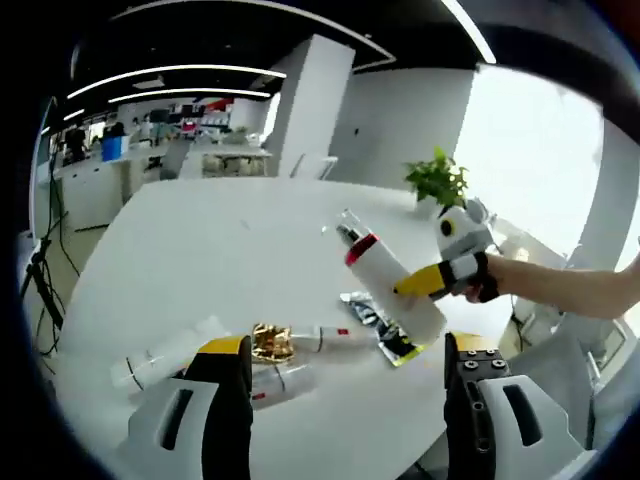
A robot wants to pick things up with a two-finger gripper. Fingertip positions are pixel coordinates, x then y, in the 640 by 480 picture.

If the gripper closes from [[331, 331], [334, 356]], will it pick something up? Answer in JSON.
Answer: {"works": true}

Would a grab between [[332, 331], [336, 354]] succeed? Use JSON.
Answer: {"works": true}

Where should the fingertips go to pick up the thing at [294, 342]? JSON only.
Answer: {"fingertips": [[325, 324], [336, 363]]}

